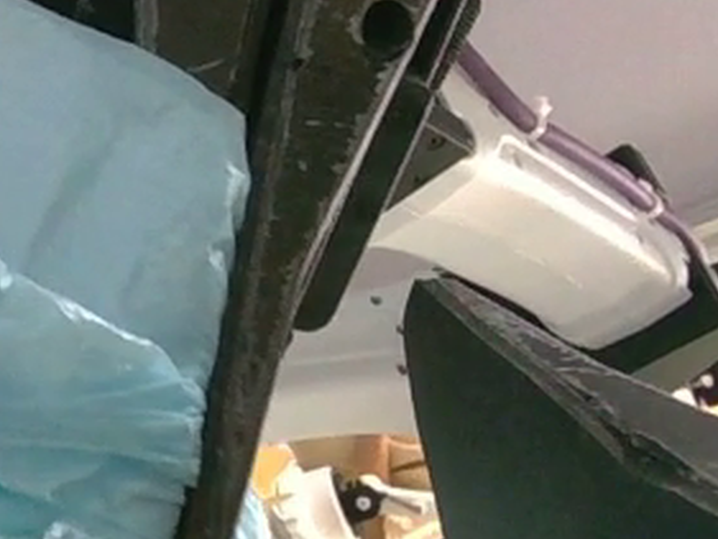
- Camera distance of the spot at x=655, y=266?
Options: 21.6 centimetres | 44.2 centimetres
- 44.2 centimetres
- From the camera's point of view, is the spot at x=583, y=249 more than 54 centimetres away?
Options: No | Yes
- No
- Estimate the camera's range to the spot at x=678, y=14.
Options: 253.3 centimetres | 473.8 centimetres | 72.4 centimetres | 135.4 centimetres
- 72.4 centimetres
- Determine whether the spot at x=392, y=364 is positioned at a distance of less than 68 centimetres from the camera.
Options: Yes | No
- Yes
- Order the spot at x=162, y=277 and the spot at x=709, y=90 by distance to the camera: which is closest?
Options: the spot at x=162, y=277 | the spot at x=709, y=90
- the spot at x=162, y=277
